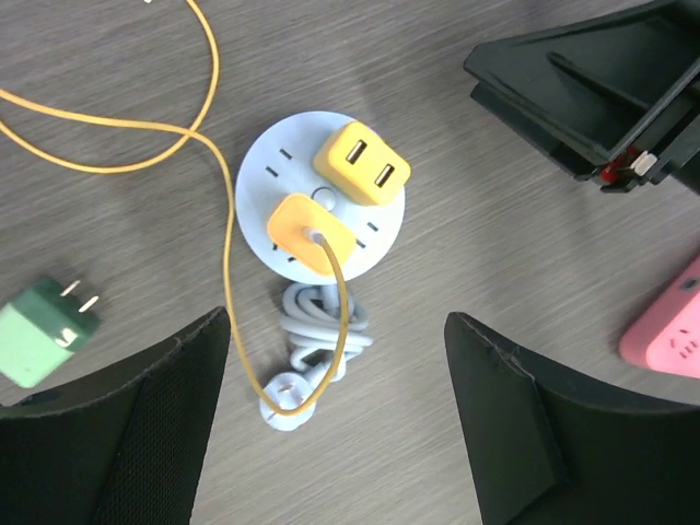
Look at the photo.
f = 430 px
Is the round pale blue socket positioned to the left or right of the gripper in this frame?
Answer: left
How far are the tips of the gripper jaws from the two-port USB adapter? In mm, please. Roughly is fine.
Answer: 89
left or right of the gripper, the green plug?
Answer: left
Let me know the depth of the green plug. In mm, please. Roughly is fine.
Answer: 225
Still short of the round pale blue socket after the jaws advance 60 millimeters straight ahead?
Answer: yes
